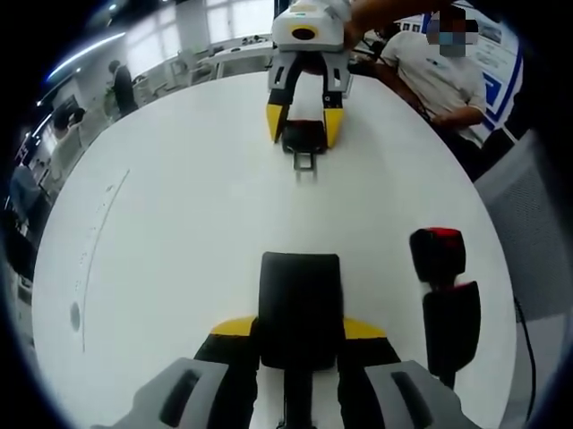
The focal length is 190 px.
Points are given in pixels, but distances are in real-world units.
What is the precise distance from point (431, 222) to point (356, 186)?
0.310ft

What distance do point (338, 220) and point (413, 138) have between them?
9.41 inches

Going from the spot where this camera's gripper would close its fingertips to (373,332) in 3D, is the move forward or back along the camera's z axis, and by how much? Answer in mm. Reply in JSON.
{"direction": "back", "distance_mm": 33}

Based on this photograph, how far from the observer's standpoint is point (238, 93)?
1.105ft

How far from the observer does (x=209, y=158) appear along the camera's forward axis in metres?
0.214

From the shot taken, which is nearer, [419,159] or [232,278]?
[232,278]

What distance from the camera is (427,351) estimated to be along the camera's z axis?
0.102 metres

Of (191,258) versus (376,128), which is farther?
(376,128)

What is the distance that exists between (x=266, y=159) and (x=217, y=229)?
101 mm

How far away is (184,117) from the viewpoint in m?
0.290

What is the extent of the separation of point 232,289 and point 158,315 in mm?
76

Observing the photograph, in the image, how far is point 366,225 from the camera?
0.167 m

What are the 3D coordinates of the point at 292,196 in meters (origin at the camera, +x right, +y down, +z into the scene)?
(-0.002, -0.033, 0.182)

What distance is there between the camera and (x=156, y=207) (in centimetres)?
17.7

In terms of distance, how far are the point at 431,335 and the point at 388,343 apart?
0.255ft

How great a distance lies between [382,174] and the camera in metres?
0.201

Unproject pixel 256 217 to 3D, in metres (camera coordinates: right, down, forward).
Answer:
(-0.034, -0.012, 0.170)

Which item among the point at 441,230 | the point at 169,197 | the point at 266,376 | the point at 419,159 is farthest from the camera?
the point at 419,159

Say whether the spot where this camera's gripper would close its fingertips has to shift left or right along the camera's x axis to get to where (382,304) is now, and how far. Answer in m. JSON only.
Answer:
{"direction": "right", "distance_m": 0.067}

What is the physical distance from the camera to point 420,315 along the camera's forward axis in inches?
4.92

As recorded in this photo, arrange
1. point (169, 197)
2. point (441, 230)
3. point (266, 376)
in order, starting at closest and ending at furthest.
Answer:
1. point (266, 376)
2. point (441, 230)
3. point (169, 197)

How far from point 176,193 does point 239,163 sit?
0.082 m

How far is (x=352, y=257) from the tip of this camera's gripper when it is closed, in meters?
0.068

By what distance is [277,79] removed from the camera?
18.5 cm

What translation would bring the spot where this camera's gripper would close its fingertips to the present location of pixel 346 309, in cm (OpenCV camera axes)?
(3.5, 0.1, 1.6)

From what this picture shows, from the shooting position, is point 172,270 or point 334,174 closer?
point 172,270

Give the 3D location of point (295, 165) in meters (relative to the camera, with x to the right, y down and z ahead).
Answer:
(0.002, -0.070, 0.199)
